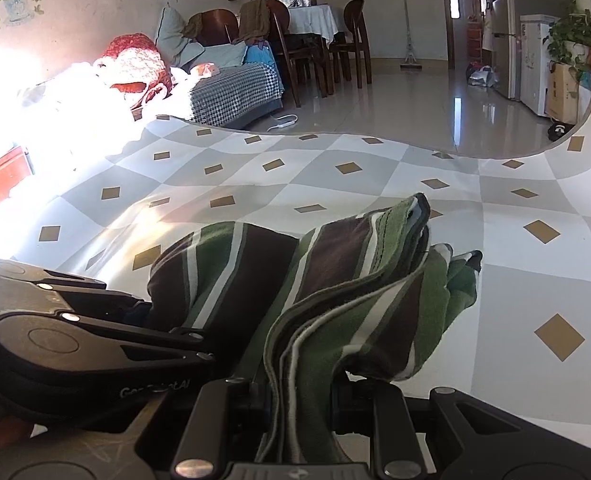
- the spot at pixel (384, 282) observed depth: 5 in
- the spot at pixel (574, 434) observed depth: 7 in
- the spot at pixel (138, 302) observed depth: 7 in
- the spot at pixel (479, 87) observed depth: 117 in
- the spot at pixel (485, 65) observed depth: 116 in
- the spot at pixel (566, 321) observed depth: 11 in
